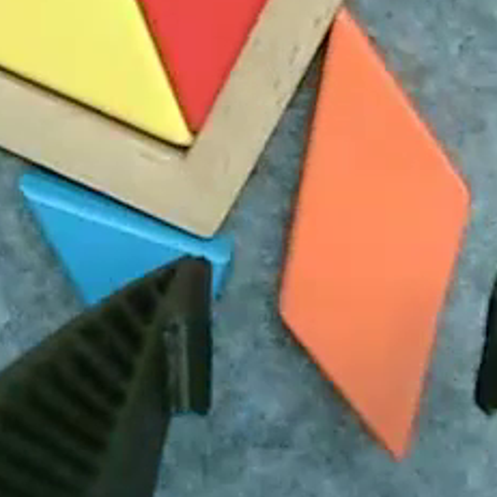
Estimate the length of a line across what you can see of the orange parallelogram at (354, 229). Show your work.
Real size ≈ 2.6 cm
Endpoints: (293, 217), (459, 250)
Apparent size = √((459 - 293)² + (250 - 217)²) = 169 px
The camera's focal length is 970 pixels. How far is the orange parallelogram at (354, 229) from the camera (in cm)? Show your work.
Depth = focal length × real size / apparent size = 970 × 2.6 / 169 = 14.9 cm
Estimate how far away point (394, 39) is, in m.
0.145
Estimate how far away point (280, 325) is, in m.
0.161
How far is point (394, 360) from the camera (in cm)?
15.2
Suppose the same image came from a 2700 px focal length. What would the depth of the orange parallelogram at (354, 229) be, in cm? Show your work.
Depth = focal length × real size / apparent size = 2700 × 2.6 / 169 = 41.5 cm
